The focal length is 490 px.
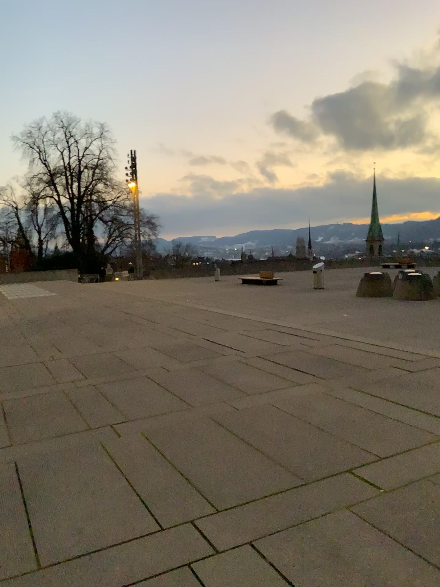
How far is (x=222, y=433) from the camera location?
15.1 ft

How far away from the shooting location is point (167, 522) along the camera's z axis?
315 centimetres

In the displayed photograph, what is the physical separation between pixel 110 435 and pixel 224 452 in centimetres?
120

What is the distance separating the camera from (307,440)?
433 centimetres

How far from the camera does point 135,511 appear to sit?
332 centimetres

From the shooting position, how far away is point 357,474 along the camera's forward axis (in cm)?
367

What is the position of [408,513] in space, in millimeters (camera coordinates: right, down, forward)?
(1210, 1450, 3123)

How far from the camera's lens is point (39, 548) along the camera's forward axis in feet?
9.59

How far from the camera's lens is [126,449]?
4363 millimetres

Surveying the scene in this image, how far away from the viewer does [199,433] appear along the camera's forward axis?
4.63m

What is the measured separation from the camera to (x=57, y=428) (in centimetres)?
489

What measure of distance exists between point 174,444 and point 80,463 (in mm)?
822

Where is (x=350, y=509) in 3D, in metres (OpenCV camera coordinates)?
(0.86, 1.46, 3.20)

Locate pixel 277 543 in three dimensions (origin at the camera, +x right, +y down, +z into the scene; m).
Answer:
(0.34, 1.51, 2.88)
